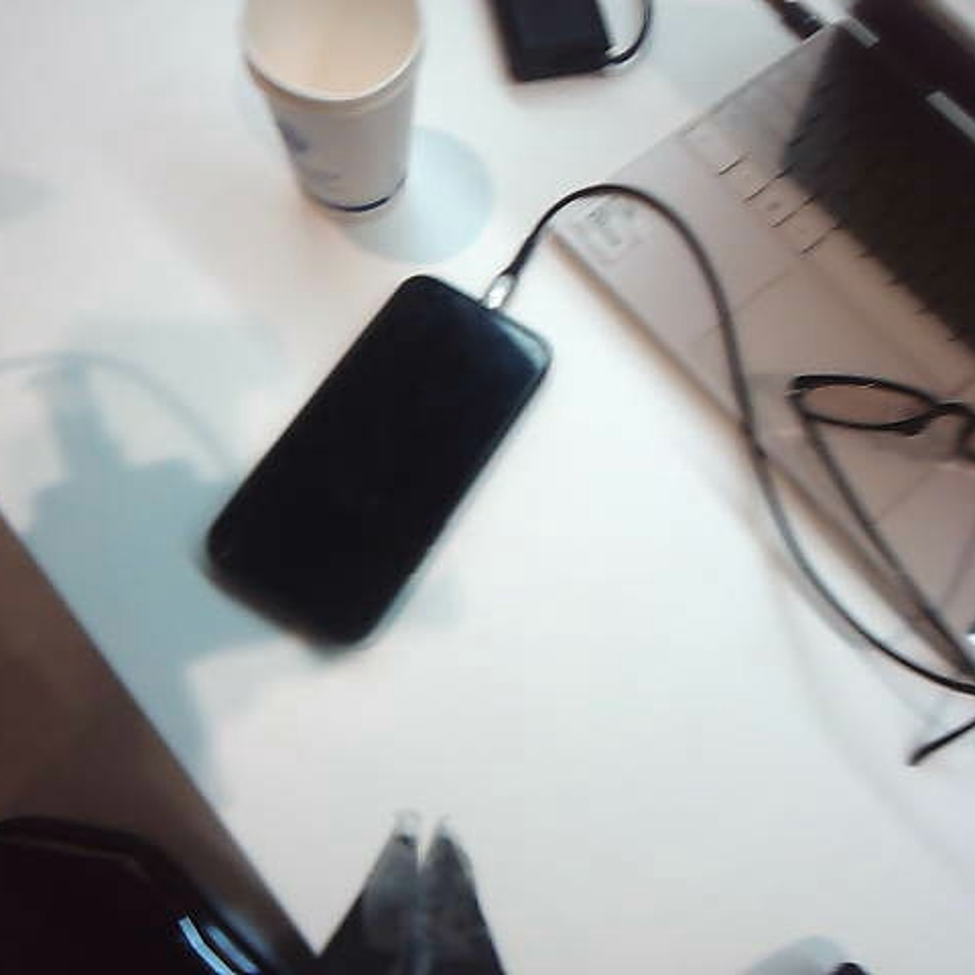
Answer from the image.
Q: Left or right: in which direction does the black phone at 326,529 need to move to be horizontally centred, with the camera kept still?
A: right
Q: From the black phone at 326,529, is the cup at 332,61 down or up in the frame?
A: up
Q: Would the cup at 332,61 need to be nudged right or left to be horizontally centred in the image?
A: right
Q: If the gripper fingers can only open to 40 mm, is the black phone at 326,529 narrow enough to fit between them? Reply YES or NO.
A: NO
